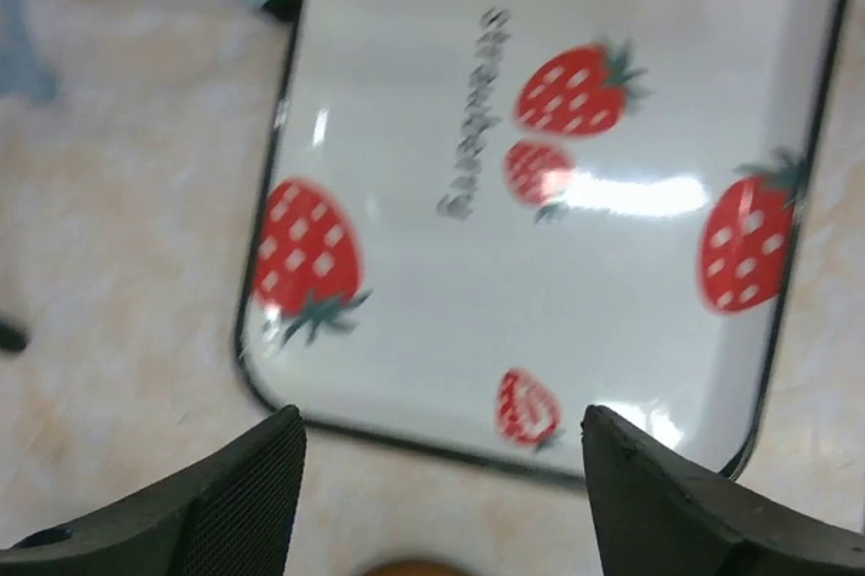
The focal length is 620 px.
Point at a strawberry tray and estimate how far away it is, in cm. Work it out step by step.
Position in the image: (532, 193)
Edge pixels: (270, 155), (787, 259)
Apparent size = sqrt((787 - 270)**2 + (259 - 155)**2) = 527 px
True size ~ 26.6 cm
Depth = focal length * true size / apparent size = 620 * 26.6 / 527 = 31.3 cm
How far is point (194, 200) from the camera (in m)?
0.347
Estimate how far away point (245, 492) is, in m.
0.104
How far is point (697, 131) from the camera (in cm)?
30.3
